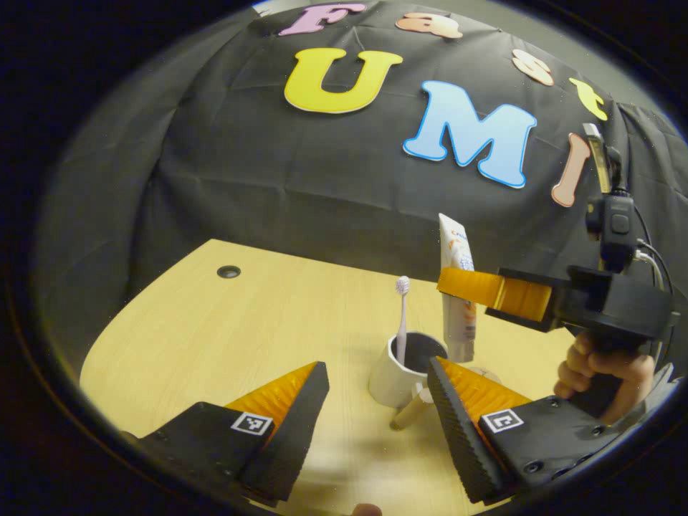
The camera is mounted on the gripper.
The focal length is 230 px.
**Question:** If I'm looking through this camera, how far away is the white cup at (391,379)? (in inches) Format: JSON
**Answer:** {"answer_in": 9.9}

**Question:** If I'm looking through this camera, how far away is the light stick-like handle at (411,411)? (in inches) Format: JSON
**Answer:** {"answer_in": 8.0}

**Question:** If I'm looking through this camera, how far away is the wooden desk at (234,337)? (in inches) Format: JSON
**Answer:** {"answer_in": 13.7}

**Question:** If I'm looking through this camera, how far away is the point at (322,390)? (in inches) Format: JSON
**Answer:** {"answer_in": 5.0}

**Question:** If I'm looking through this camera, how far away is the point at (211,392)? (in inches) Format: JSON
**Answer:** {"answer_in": 9.2}

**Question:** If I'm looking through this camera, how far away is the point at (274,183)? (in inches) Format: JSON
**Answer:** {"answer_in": 23.6}

